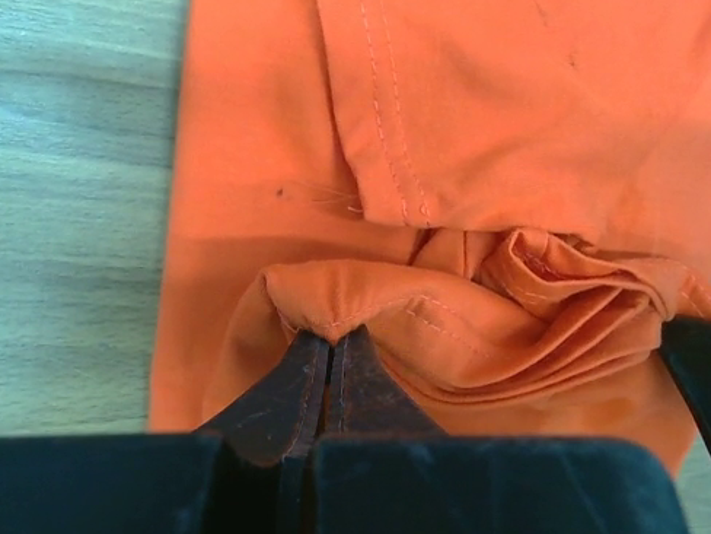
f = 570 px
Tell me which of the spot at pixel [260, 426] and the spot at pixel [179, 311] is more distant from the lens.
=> the spot at pixel [179, 311]
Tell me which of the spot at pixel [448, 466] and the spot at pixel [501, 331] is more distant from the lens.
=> the spot at pixel [501, 331]
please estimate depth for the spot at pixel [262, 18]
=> approximately 6.0 inches
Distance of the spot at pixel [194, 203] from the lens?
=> approximately 6.2 inches
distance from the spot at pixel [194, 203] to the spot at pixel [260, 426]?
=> approximately 3.7 inches
